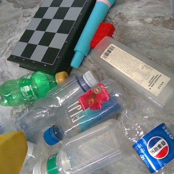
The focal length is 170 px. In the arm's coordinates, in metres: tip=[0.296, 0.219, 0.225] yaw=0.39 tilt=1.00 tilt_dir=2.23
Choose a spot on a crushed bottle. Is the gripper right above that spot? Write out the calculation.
Crushed bottle: pixel (158, 147)
Where the gripper would land: (157, 154)
Gap right in the picture ~ 0.002 m
Gap up in the picture ~ 0.008 m
Picture right, in the arm's axes = (cos(yaw), sin(yaw)) = (cos(0.39), sin(0.39)) = (0.925, 0.380)
Picture up, in the arm's axes = (-sin(yaw), cos(yaw)) = (-0.380, 0.925)
Move = gap right * picture right + gap up * picture up = 0.002 * (0.925, 0.380) + 0.008 * (-0.380, 0.925) = (-0.001, 0.008) m
Target = tip + move = (0.296, 0.219) + (-0.001, 0.008) = (0.295, 0.227) m
Distance to move = sqrt((-0.001)**2 + 0.008**2) = 0.008 m
Lined up (within 0.02 m)? 0.008 < 0.02, so yes
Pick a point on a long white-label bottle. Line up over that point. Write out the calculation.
Long white-label bottle: pixel (144, 71)
Where the gripper would land: (157, 154)
Gap right in the picture ~ -0.003 m
Gap up in the picture ~ 0.117 m
Picture right, in the arm's axes = (cos(yaw), sin(yaw)) = (cos(0.39), sin(0.39)) = (0.925, 0.380)
Picture up, in the arm's axes = (-sin(yaw), cos(yaw)) = (-0.380, 0.925)
Move = gap right * picture right + gap up * picture up = -0.003 * (0.925, 0.380) + 0.117 * (-0.380, 0.925) = (-0.047, 0.107) m
Target = tip + move = (0.296, 0.219) + (-0.047, 0.107) = (0.249, 0.326) m
Distance to move = sqrt((-0.047)**2 + 0.107**2) = 0.117 m
Lined up already (within 0.02 m)? 0.117 >= 0.02, so no
